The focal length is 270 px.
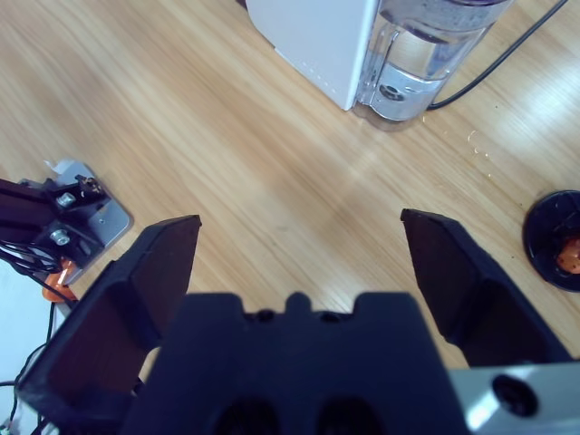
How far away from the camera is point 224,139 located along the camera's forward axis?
32.7cm

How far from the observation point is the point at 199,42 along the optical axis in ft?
1.14

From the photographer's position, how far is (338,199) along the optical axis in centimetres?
31.0

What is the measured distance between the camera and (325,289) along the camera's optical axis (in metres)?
0.30

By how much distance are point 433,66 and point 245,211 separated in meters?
0.23

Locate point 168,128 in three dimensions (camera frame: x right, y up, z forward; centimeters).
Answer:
(-16.0, 12.6, 33.3)

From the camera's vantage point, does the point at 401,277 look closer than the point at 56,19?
Yes

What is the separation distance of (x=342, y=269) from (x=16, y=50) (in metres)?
0.56

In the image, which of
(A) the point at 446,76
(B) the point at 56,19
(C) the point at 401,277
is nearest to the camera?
(A) the point at 446,76

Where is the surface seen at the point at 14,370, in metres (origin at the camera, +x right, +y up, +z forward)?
(-0.339, -0.168, 0.306)

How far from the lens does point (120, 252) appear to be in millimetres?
313

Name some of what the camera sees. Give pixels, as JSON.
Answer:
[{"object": "cable", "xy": [507, 54]}]

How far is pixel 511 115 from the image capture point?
0.31 m

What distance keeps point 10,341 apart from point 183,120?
343 mm

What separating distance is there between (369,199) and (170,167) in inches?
9.45

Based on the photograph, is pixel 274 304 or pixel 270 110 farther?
pixel 270 110

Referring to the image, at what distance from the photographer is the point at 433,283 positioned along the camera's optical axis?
98 mm

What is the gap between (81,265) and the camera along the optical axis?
0.30m
